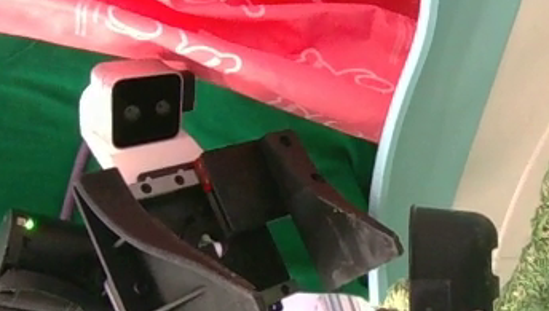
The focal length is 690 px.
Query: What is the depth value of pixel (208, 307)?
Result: 32.4 centimeters from the camera.
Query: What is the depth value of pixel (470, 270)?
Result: 19.3 centimeters from the camera.
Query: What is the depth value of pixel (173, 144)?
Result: 42.3 centimeters from the camera.
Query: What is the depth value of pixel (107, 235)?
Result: 35.3 centimeters from the camera.
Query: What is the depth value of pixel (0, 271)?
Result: 41.7 centimeters from the camera.
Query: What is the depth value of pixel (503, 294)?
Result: 43.9 centimeters from the camera.
